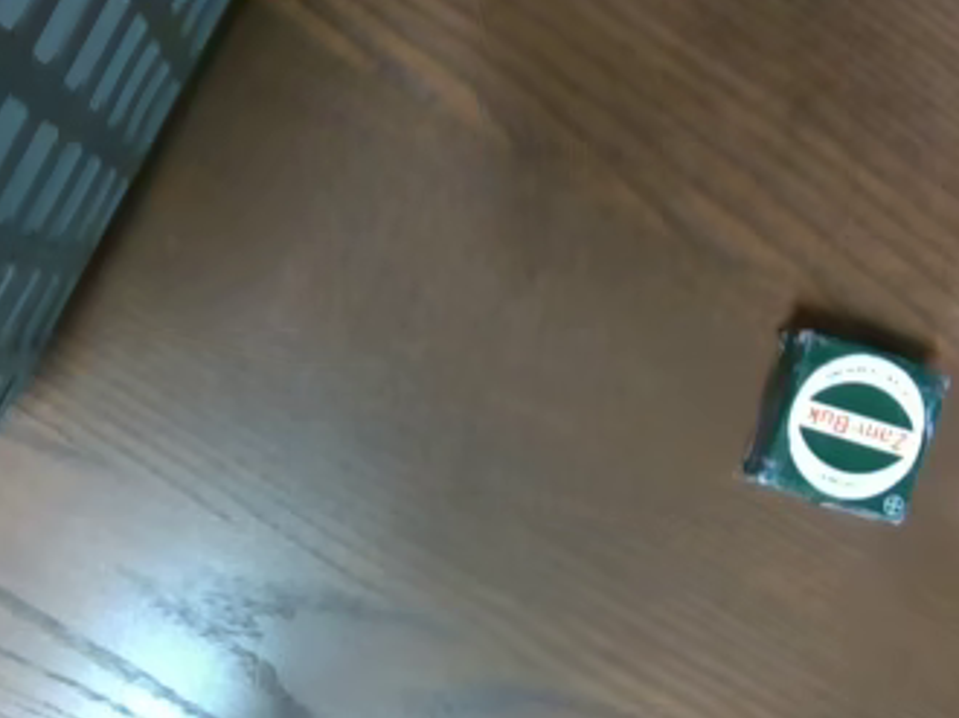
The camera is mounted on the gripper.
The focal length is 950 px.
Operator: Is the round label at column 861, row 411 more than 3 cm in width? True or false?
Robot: true
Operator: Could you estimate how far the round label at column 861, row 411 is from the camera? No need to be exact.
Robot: about 36 cm
